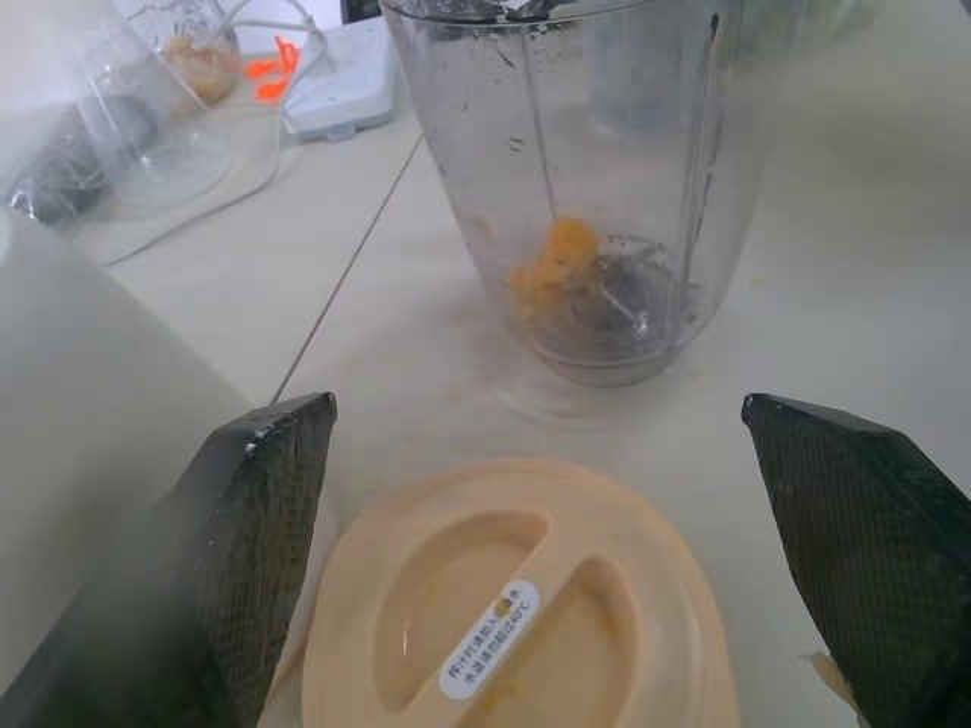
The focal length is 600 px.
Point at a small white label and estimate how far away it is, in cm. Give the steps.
Location: (477, 655)
Edge pixels: (446, 693), (532, 585)
Span in the image = √((532 - 446)² + (693 - 585)²) = 138 px
True span ≈ 3.8 cm
Distance from the camera = focal length × true span / span in the image = 600 × 3.8 / 138 = 16.5 cm
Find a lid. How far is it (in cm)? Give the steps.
Location: (513, 592)
Edge pixels: (319, 593), (710, 593)
Span in the image = 710 - 319 = 391 px
True span ≈ 12.3 cm
Distance from the camera = focal length × true span / span in the image = 600 × 12.3 / 391 = 18.9 cm
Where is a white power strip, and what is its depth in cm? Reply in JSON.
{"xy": [345, 102], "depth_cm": 45.6}
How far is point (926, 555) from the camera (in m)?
0.060
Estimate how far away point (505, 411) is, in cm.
26.0
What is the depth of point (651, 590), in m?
0.178
